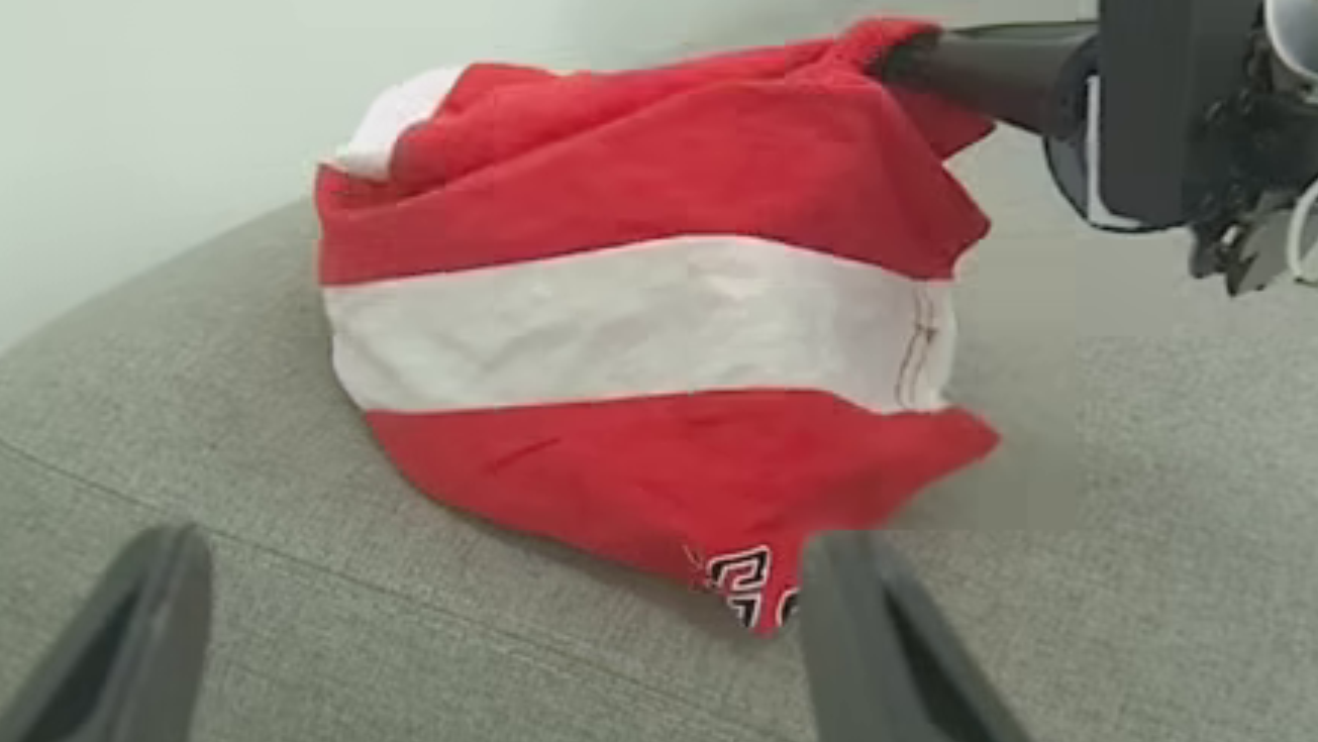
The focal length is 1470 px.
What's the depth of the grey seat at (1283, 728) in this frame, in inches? 13.0
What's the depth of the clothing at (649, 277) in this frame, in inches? 13.7
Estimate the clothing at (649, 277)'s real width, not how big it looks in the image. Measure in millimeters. 162
